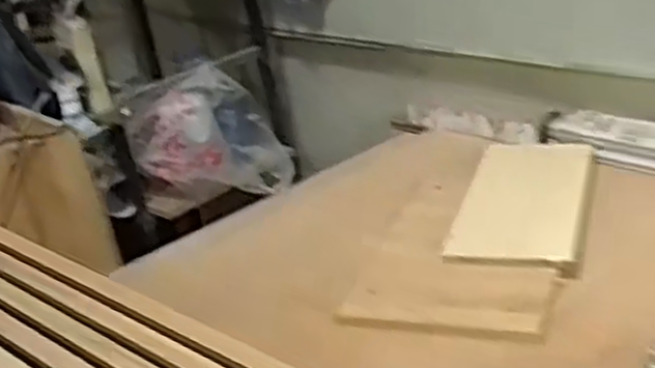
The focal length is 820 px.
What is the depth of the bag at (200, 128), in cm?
154.2
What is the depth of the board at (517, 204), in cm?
113.4
